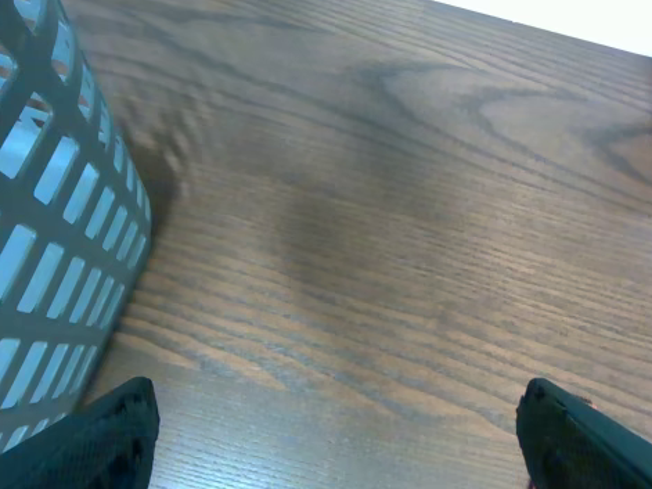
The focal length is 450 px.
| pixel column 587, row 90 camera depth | 39 cm |
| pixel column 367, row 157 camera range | 35 cm |
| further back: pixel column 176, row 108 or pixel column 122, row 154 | Pixel column 176, row 108 |
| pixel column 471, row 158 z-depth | 36 cm |
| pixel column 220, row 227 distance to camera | 33 cm |
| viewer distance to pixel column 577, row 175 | 36 cm |
